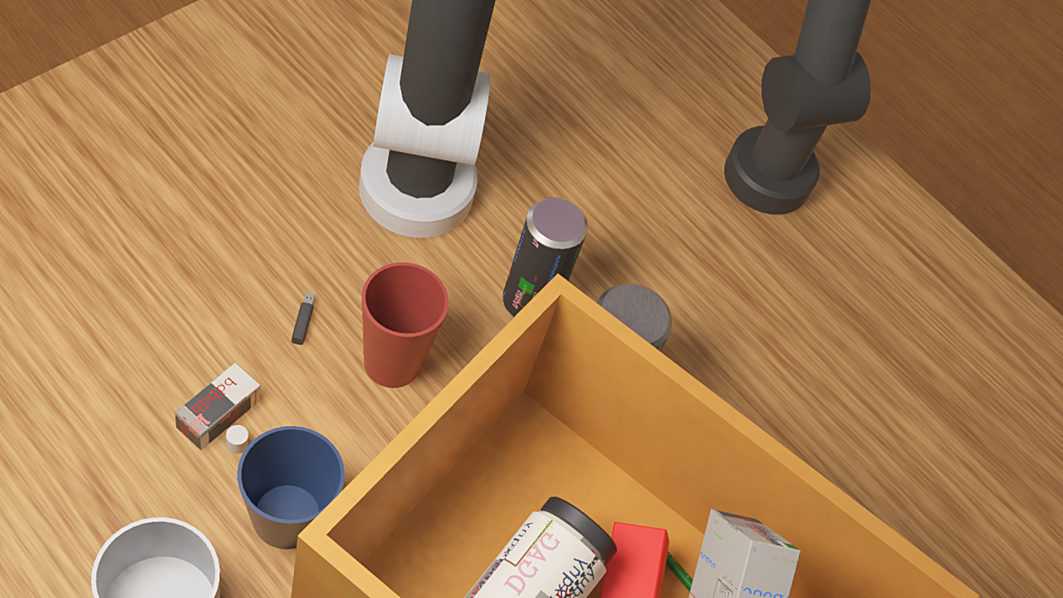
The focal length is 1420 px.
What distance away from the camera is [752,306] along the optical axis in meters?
1.358

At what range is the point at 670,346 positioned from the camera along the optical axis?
4.319ft

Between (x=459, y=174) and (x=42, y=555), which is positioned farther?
(x=459, y=174)

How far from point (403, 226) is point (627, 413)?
0.290 m

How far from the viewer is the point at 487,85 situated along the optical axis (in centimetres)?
122.4

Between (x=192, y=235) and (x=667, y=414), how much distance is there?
0.467 m

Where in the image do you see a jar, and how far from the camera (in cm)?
(549, 556), 108.1 cm

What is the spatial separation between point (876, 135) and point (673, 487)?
1.348 m

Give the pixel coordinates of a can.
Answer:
(544, 250)

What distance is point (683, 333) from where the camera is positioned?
1327 millimetres

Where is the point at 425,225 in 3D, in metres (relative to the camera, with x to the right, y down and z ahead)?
(-0.098, -0.068, 1.308)

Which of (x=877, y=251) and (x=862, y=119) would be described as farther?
(x=862, y=119)

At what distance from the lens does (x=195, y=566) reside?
112.1 centimetres

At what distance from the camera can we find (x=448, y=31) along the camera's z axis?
42.64 inches

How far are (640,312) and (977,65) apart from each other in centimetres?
157.3

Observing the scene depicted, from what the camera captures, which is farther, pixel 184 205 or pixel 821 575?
pixel 184 205

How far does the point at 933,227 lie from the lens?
145.0 cm

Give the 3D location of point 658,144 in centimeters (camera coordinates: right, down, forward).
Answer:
(12.9, -15.6, 144.1)

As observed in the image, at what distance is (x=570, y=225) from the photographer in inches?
47.29
